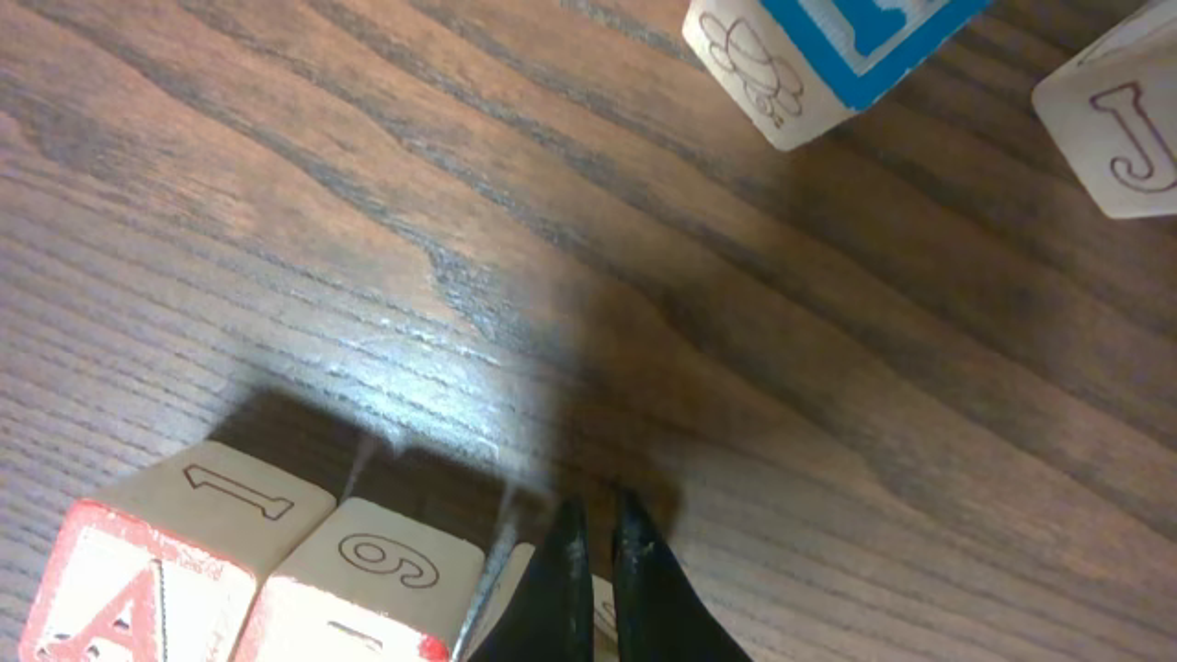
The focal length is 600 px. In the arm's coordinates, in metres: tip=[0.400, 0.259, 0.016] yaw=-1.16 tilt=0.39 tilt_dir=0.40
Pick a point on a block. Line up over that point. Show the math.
Block: at (173, 543)
Where the gripper would land: (581, 500)
Gap right in the image: about -0.061 m
Gap up in the image: about 0.004 m
Image right, in the arm's axes = (cos(yaw), sin(yaw)) = (cos(-1.16), sin(-1.16)) = (0.399, -0.917)
Image up, in the arm's axes = (-sin(yaw), cos(yaw)) = (0.917, 0.399)
Move = gap right * image right + gap up * image up = -0.061 * (0.399, -0.917) + 0.004 * (0.917, 0.399) = (-0.021, 0.058) m
Target = tip + move = (0.400, 0.259) + (-0.021, 0.058) = (0.379, 0.317) m
Length of the move = sqrt((-0.021)^2 + 0.058^2) = 0.062 m
Lined up to begin with (within 0.02 m)? 0.062 >= 0.02, so no
